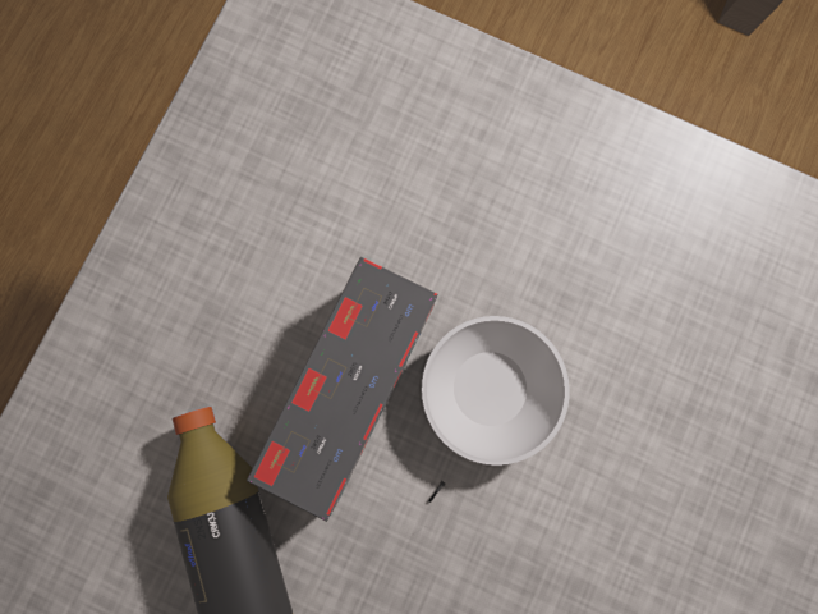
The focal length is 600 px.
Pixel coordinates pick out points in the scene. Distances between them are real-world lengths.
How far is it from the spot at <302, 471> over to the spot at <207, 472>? about 7.6 cm
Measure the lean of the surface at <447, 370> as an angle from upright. about 45°
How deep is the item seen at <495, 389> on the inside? about 3.2 cm
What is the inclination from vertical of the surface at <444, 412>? about 40°
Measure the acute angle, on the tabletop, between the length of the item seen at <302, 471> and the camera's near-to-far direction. about 26°
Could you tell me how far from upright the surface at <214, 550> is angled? about 88°
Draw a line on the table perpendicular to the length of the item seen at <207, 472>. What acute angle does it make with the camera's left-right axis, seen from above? about 18°
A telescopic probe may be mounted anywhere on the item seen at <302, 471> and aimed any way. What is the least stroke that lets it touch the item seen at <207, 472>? about 0.9 cm
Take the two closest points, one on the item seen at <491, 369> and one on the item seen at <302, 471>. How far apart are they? about 1.4 cm
